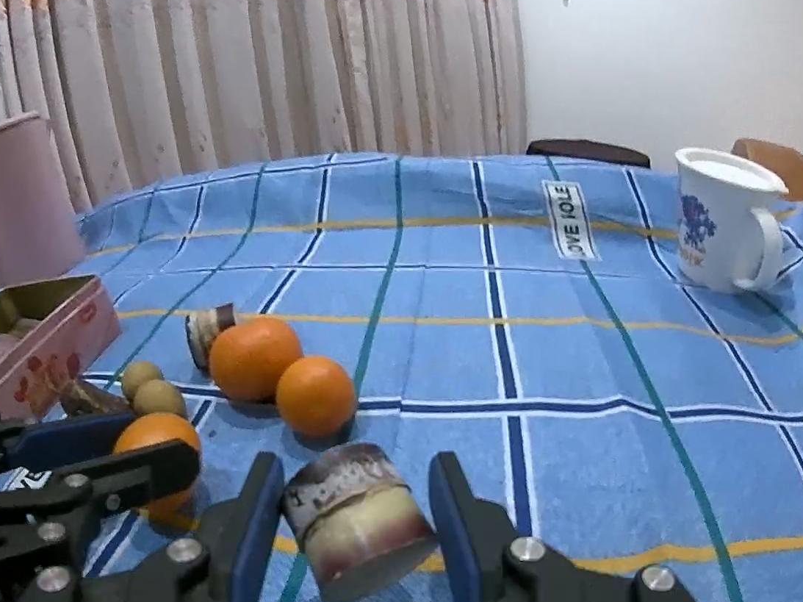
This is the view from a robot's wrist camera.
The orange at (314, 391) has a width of 3.4 centimetres.
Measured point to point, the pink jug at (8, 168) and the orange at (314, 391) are 49.3 centimetres apart.
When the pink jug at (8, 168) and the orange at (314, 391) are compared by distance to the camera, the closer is the orange.
